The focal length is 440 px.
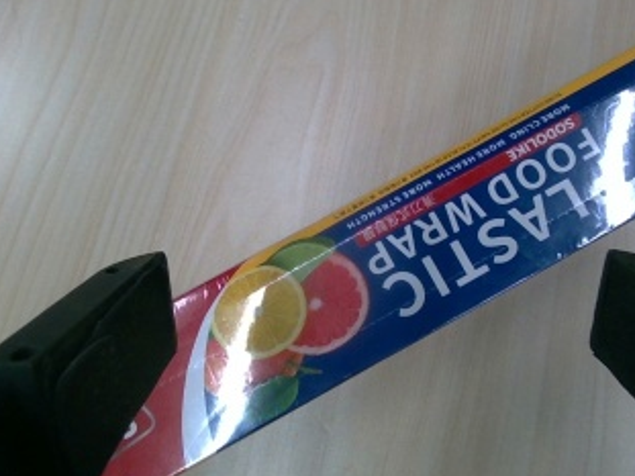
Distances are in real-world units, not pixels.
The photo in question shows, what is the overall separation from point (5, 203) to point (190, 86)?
10.7cm

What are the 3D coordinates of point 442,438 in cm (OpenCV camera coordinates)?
(5.2, 8.3, 18.2)

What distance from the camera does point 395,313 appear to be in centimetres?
14.0

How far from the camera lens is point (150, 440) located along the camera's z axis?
0.14 meters

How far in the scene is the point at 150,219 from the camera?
0.21 m

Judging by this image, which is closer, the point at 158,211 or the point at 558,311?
the point at 558,311

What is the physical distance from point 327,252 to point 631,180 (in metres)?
0.10

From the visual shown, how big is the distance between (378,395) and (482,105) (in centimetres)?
14.5

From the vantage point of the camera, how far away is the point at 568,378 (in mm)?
182

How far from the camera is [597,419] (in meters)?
0.18

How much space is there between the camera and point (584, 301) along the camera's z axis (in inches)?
7.38

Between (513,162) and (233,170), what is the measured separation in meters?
0.13

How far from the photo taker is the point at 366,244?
14.4 cm

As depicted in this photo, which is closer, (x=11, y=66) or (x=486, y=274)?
(x=486, y=274)

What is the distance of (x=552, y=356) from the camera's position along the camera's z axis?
7.25 inches

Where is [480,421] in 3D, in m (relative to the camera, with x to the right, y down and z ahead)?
(0.069, 0.077, 0.182)

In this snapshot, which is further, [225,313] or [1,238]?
[1,238]
